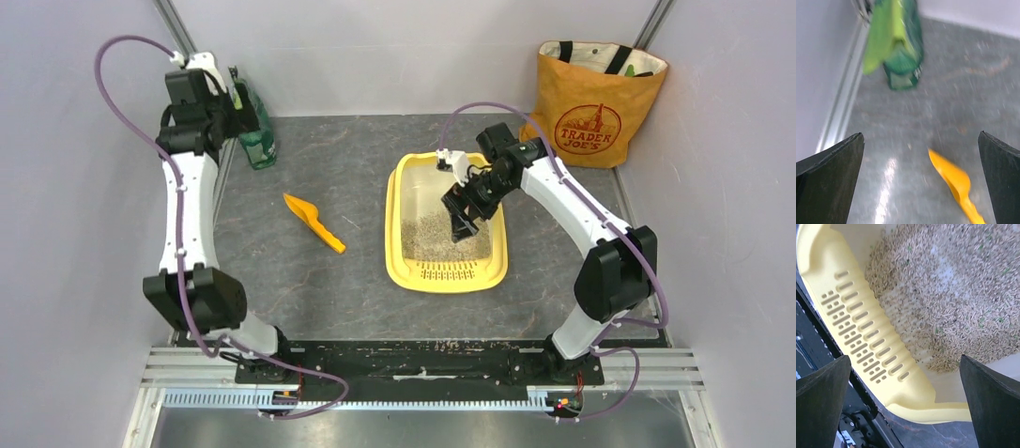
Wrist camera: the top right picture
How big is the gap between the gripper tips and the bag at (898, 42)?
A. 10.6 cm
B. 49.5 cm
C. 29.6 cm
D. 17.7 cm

D.

